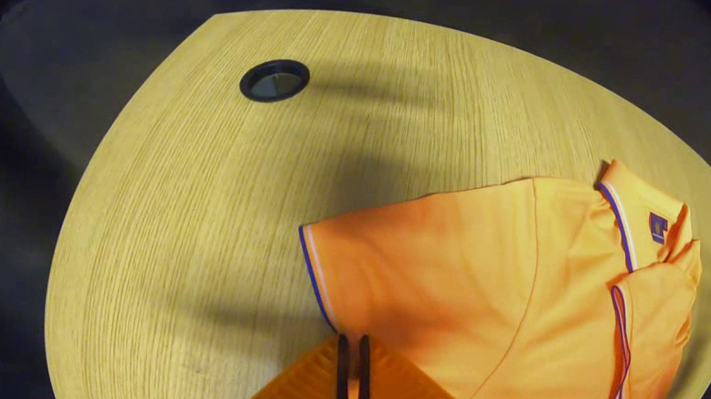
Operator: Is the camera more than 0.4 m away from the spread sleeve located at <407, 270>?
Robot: nope
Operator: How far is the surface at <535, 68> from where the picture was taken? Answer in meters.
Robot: 0.256
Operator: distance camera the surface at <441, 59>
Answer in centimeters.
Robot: 24.8
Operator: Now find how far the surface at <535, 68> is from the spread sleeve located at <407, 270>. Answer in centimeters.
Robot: 29.8
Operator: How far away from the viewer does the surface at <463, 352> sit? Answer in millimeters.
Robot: 140
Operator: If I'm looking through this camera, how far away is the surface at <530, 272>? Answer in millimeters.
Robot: 162
